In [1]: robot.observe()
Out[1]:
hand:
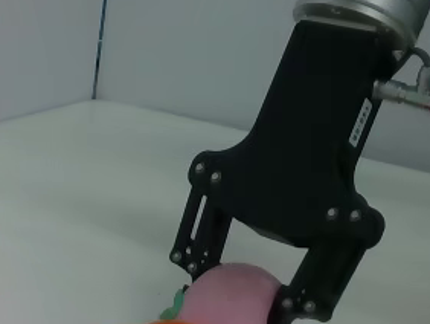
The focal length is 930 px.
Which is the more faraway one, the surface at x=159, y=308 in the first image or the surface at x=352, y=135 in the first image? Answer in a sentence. The surface at x=159, y=308 in the first image is further away.
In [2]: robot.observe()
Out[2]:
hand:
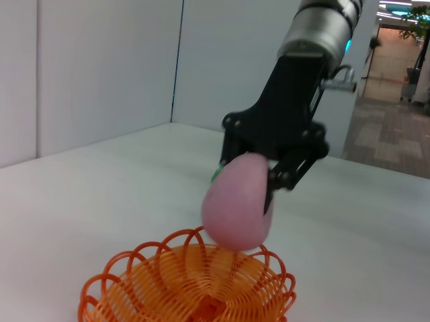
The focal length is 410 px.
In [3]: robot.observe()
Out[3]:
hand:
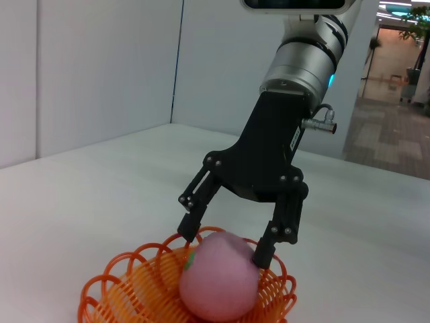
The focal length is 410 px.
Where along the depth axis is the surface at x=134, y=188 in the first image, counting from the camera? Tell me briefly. Depth: 75.3 cm.
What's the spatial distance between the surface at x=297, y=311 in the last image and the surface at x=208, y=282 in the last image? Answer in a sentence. I'd say 13.0 cm.
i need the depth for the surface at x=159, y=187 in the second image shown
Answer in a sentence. The surface at x=159, y=187 in the second image shown sits about 61.7 cm away.
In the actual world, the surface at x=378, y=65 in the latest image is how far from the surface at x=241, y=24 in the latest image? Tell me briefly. approx 326.6 cm
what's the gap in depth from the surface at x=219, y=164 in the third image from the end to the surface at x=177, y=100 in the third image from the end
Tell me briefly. Something like 64.1 cm.
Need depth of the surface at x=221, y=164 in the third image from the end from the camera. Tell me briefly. About 39.8 cm.
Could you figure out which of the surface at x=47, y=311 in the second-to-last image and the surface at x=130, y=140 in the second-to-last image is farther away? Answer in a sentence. The surface at x=130, y=140 in the second-to-last image is deeper.
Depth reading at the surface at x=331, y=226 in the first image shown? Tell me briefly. Depth: 37.6 cm.
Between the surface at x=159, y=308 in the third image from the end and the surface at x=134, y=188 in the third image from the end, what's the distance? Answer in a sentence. My estimate is 22.5 cm.
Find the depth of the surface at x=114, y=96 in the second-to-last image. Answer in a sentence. It's roughly 80.7 cm from the lens.
